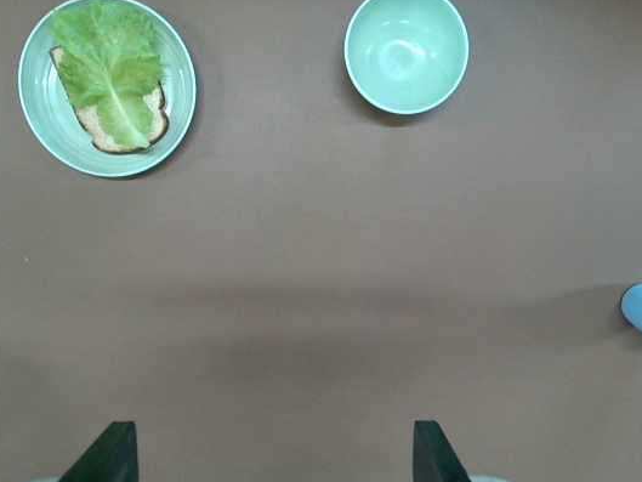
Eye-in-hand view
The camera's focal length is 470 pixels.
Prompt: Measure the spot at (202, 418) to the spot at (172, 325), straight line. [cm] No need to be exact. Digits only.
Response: 13

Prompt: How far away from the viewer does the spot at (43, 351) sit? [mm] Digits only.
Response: 579

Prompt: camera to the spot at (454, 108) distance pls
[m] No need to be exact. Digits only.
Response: 0.57

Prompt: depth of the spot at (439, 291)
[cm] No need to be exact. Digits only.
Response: 60

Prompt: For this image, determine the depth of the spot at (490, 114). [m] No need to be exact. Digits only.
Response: 0.58

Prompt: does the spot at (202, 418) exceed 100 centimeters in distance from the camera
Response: No

